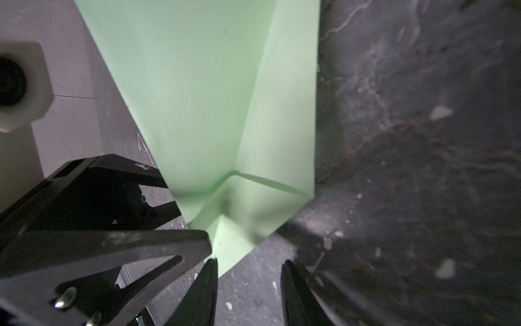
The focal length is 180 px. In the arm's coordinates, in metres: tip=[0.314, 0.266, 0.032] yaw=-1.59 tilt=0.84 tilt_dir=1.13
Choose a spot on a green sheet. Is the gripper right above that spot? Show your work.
Green sheet: at (212, 66)
Where the gripper would land: (270, 250)
Error right in the image: about -0.010 m
Error up in the image: about 0.091 m
Image right, in the arm's axes = (cos(yaw), sin(yaw)) = (cos(-1.59), sin(-1.59)) = (-0.019, -1.000)
Image up, in the arm's axes = (-sin(yaw), cos(yaw)) = (1.000, -0.019)
Move = error right * image right + error up * image up = -0.010 * (-0.019, -1.000) + 0.091 * (1.000, -0.019) = (0.091, 0.008) m
Goal = tip + move = (0.314, 0.266) + (0.091, 0.008) = (0.405, 0.274) m
Length of the move = sqrt(0.091^2 + 0.008^2) = 0.091 m
Lined up (within 0.02 m)? 0.091 >= 0.02, so no
